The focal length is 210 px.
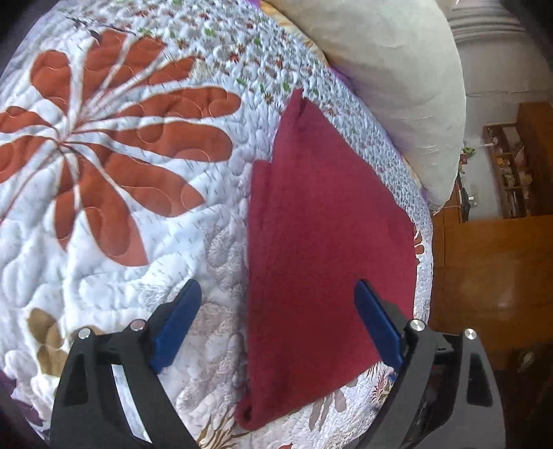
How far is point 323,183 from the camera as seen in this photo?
0.210 m

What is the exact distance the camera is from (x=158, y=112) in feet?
0.324

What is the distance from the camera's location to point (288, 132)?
0.183 meters

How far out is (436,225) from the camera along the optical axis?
1531mm

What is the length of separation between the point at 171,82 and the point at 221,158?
2.63 inches

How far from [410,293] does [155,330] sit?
1.702ft

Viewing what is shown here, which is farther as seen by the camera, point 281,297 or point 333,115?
point 333,115

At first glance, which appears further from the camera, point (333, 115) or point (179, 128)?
point (333, 115)

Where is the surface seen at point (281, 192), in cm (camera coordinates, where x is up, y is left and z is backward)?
(2.7, -0.3, -16.3)

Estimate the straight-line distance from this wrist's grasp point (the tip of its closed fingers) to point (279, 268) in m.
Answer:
0.024

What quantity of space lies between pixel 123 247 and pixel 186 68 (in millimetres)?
127

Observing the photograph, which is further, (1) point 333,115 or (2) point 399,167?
(2) point 399,167

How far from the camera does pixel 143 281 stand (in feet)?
0.294

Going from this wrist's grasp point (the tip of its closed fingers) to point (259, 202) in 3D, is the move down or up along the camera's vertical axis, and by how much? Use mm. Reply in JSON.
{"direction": "up", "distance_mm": 52}

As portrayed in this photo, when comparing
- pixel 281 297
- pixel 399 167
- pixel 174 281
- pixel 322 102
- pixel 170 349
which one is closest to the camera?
pixel 170 349

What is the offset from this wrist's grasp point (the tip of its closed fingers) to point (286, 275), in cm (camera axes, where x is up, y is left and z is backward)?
(-0.2, -0.7, -2.7)

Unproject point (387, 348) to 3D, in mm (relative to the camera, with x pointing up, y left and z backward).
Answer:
(-50, -46, -69)

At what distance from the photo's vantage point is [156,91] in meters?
0.095

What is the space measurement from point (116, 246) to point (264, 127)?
143 mm

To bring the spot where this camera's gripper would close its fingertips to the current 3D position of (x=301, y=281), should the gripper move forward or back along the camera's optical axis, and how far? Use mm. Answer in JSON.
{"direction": "forward", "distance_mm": 38}

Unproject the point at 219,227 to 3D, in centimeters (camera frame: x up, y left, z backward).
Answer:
(0.0, 3.6, -12.9)

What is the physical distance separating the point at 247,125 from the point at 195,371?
17.6 centimetres

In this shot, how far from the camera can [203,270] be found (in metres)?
0.117

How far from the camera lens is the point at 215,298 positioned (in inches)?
4.71

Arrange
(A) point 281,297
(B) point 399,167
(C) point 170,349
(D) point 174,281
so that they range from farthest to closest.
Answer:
(B) point 399,167 → (A) point 281,297 → (D) point 174,281 → (C) point 170,349

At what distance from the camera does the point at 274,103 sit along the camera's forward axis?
0.176m

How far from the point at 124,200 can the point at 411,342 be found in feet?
0.474
